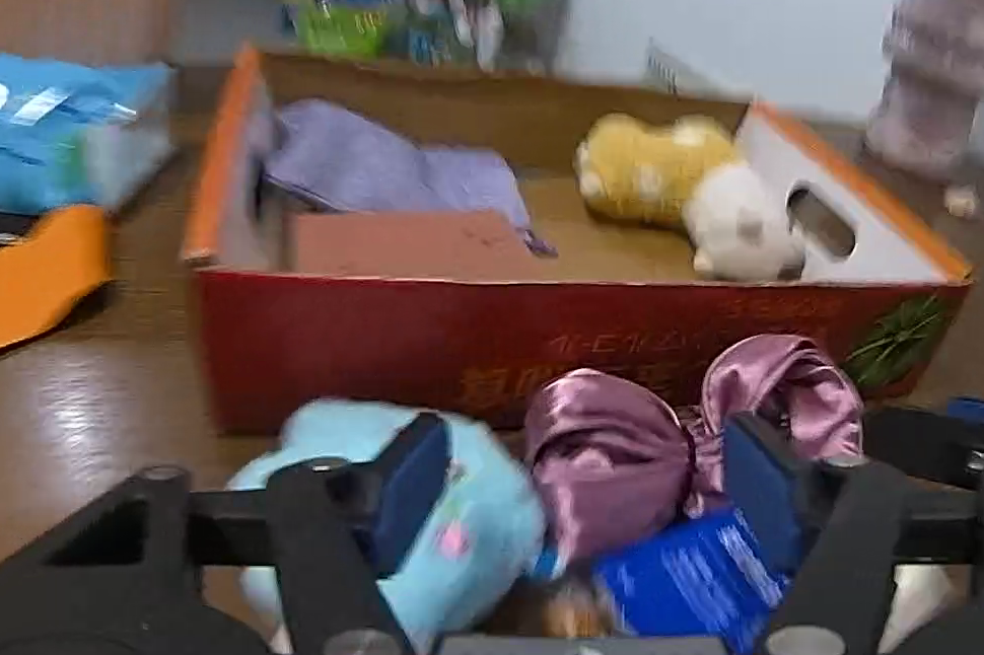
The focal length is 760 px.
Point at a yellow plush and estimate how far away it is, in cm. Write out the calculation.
Pixel: (638, 172)
Edge pixels: (576, 169), (709, 174)
Span in pixels = √((709 − 576)² + (174 − 169)²) = 133 px
Actual span ≈ 7.5 cm
Distance = focal length × actual span / span in pixels = 760 × 7.5 / 133 = 42.9 cm
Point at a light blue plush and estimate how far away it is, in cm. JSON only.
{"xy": [440, 588], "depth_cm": 17.4}
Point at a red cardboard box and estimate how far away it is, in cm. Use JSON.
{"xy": [418, 333], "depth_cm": 23.5}
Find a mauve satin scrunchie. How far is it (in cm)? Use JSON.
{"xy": [616, 464], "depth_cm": 22.6}
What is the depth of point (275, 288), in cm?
20.9
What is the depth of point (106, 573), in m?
0.06
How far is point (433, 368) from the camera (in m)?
0.24
